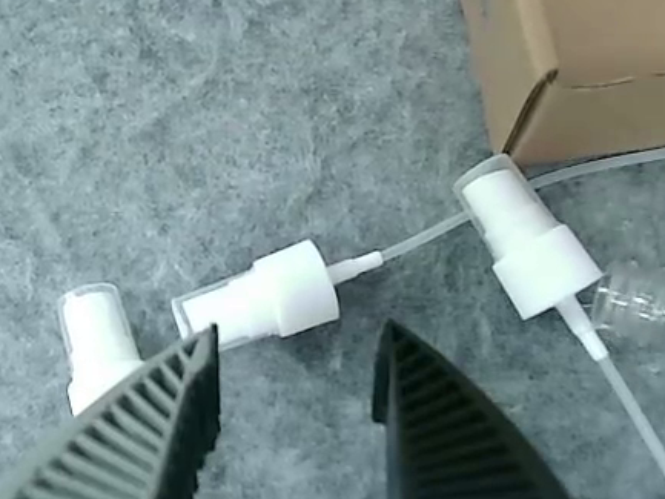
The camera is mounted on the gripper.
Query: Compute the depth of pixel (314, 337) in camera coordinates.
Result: 18.4 cm.
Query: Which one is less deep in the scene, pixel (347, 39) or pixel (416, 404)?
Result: Pixel (416, 404).
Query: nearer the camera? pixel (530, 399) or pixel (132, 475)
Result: Pixel (132, 475).
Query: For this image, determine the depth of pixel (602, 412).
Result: 17.6 cm.
